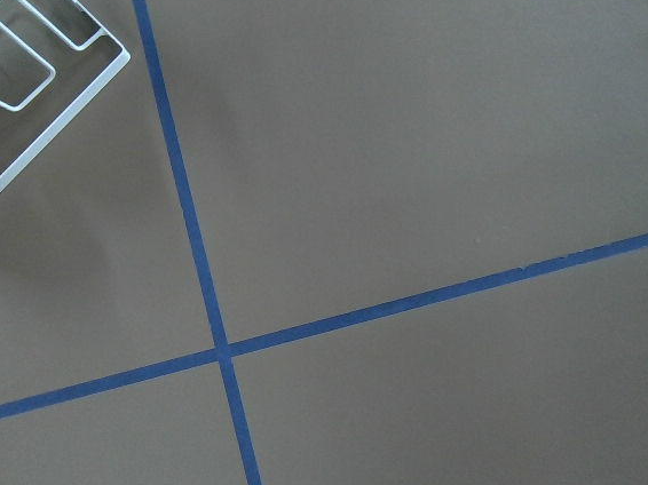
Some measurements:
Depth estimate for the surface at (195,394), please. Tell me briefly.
15.4 in.
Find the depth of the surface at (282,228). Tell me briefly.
About 15.8 in.
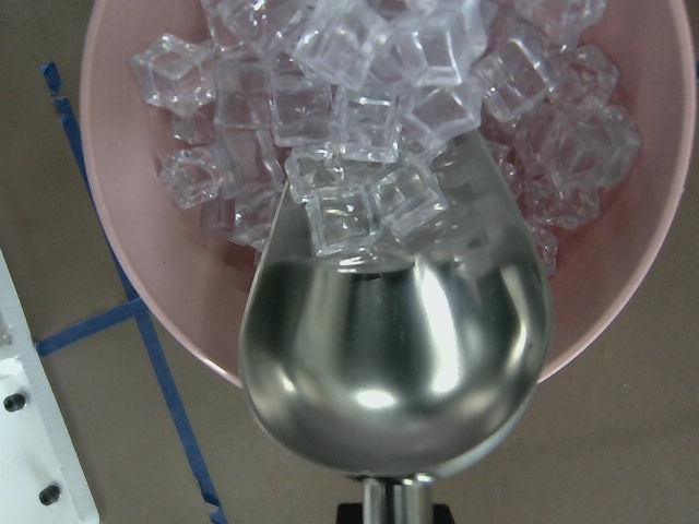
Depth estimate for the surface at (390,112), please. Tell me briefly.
6.7 in.
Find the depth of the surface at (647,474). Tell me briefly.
About 9.6 in.
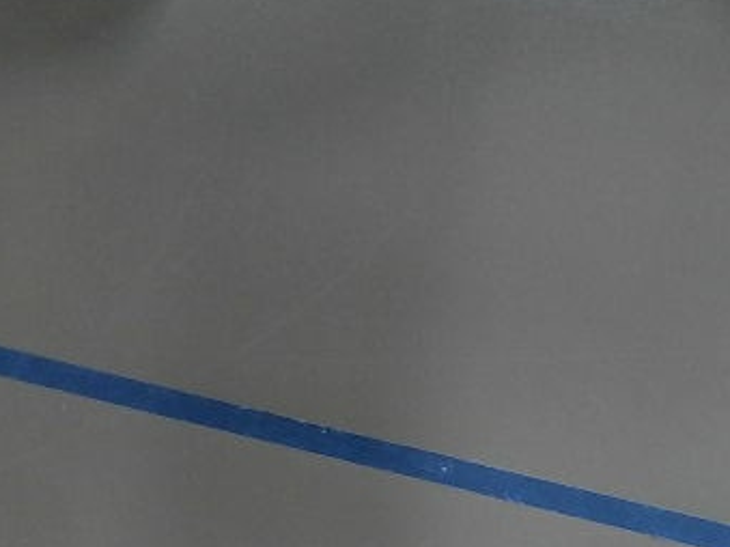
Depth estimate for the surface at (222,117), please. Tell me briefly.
13.8 in.
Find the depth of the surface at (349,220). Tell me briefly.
About 13.5 in.
